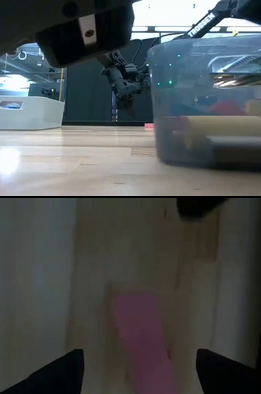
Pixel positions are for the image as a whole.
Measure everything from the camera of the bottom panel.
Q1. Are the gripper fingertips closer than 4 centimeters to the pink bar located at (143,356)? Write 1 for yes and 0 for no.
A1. 1

